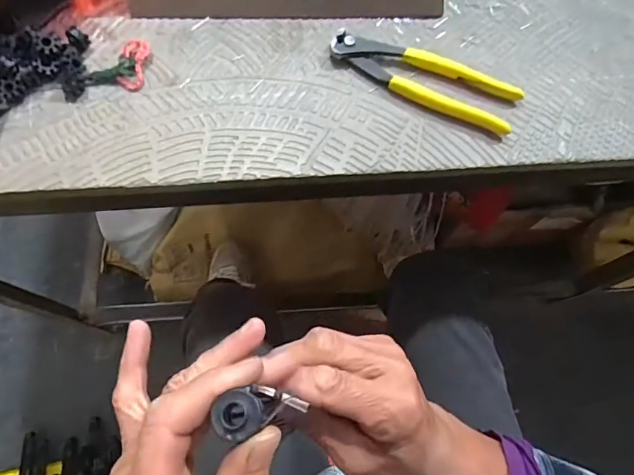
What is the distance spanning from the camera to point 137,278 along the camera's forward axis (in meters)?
1.169

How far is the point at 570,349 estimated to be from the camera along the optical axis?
1568 millimetres

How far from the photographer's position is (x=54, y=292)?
1086 mm

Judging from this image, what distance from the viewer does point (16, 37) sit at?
383 mm

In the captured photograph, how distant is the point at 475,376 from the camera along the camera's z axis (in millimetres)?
475

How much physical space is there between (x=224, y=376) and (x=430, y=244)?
1039 mm

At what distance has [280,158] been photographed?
1.160 ft

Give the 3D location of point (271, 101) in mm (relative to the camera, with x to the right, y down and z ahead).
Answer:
(-38, -115, 375)

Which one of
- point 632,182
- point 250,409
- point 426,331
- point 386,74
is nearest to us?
point 250,409

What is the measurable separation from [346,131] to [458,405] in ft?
1.020

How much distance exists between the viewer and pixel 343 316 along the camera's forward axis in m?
1.088

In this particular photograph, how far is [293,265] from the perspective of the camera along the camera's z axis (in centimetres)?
110.7

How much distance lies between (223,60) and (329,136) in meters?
0.121

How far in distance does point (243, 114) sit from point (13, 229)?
3.514 ft

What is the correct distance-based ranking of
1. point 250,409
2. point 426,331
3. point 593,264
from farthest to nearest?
point 593,264 > point 426,331 > point 250,409

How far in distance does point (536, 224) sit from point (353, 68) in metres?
0.839

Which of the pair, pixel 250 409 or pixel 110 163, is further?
pixel 110 163

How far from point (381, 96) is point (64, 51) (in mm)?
269

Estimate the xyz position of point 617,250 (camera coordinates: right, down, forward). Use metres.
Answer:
(0.700, 0.030, 1.029)

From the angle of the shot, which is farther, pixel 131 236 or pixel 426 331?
pixel 131 236

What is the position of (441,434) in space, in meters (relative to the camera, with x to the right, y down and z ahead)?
(0.072, 0.113, 0.255)

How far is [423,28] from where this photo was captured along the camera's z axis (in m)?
0.412
